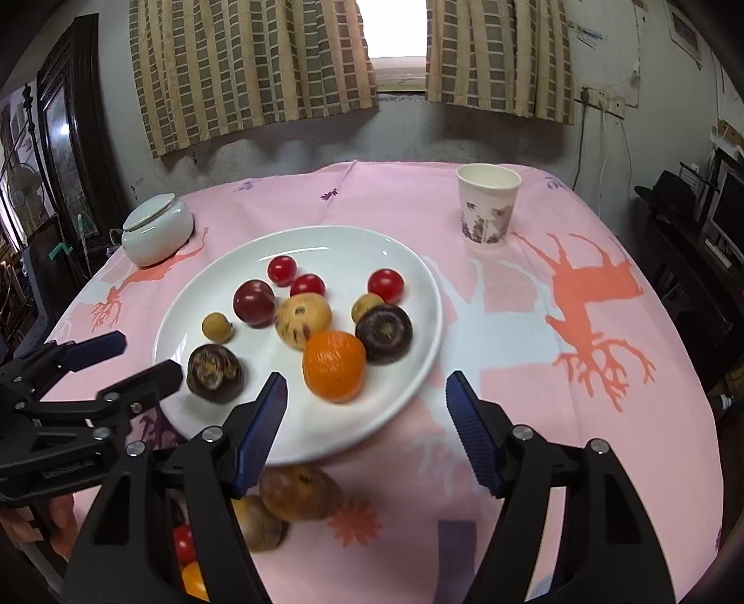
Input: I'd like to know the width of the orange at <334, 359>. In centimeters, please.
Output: 4.0 centimetres.
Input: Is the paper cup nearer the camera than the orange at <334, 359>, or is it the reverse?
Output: The orange.
